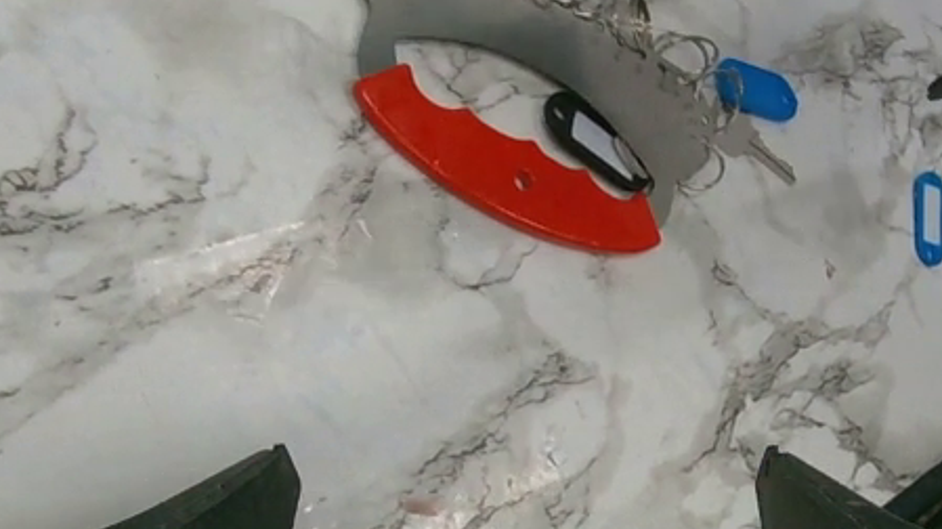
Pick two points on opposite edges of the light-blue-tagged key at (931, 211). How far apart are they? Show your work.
Actual span ~ 5.1 cm
Edge pixels: (931, 171), (931, 267)
Span in the image = 267 - 171 = 96 px
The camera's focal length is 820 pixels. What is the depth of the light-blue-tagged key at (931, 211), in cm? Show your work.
Distance from the camera = focal length * actual span / span in the image = 820 * 5.1 / 96 = 43.6 cm
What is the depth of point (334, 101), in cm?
24.0
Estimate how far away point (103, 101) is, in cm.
20.4
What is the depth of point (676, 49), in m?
0.33
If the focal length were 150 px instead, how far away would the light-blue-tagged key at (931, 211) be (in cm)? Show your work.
Distance from the camera = focal length * actual span / span in the image = 150 * 5.1 / 96 = 8.0 cm
